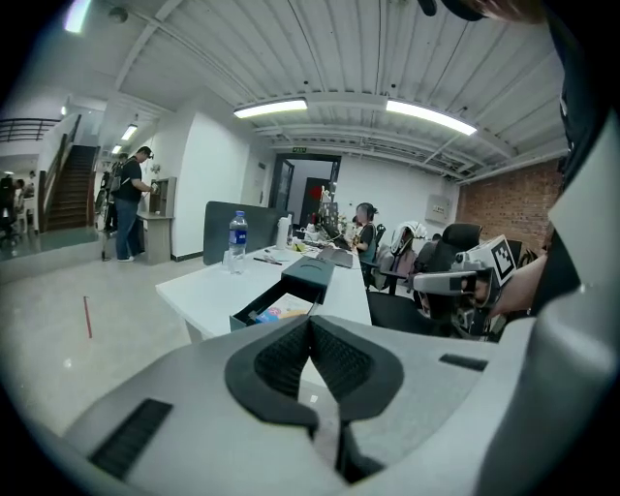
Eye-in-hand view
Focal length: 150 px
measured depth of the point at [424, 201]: 3.16 m
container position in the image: [309, 275]
